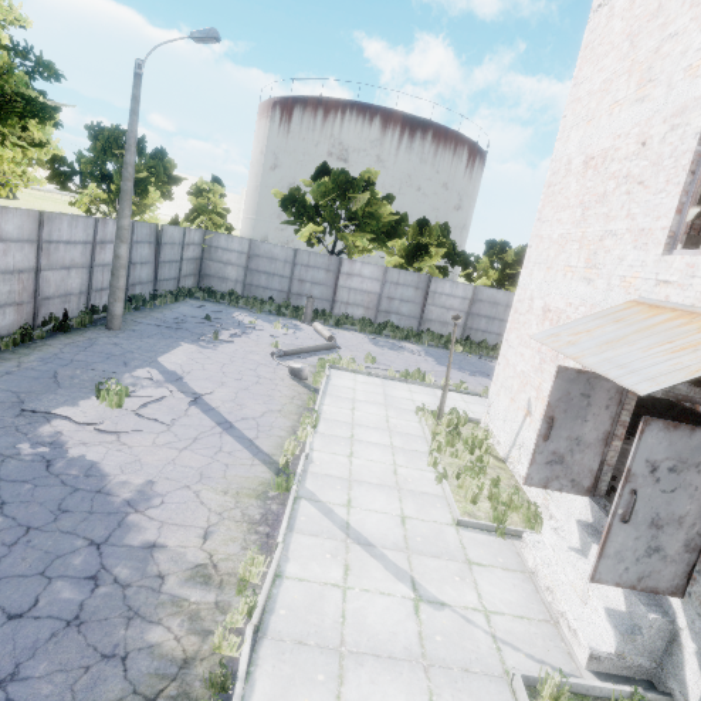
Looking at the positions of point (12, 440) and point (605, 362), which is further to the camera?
point (12, 440)

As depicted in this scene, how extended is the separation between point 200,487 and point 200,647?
322 centimetres

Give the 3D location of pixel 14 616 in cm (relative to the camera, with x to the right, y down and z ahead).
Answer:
(-362, 287, 511)

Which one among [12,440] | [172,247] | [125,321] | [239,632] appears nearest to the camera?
[239,632]

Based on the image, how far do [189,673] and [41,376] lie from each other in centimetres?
918

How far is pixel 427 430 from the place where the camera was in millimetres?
12378

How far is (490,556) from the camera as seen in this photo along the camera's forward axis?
768 cm

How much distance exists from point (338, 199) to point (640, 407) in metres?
20.9

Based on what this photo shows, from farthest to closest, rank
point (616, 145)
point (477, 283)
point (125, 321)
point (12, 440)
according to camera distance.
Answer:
1. point (477, 283)
2. point (125, 321)
3. point (616, 145)
4. point (12, 440)

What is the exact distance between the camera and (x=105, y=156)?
2358 cm

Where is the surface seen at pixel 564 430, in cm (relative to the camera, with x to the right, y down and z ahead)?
(359, 134, 755)

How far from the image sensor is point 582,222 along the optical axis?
983cm

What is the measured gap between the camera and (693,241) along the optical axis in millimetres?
10890

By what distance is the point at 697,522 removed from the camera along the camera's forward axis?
17.5 ft

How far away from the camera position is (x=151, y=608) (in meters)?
5.52

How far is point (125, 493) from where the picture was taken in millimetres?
7537

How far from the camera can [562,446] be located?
762 centimetres

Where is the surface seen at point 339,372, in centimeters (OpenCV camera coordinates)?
(-37, 79, 1678)

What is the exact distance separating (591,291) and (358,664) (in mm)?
7664

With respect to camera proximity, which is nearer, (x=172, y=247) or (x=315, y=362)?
(x=315, y=362)

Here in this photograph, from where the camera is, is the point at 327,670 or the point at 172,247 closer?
the point at 327,670

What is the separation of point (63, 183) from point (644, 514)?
1080 inches

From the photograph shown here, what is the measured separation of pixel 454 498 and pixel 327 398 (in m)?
5.53
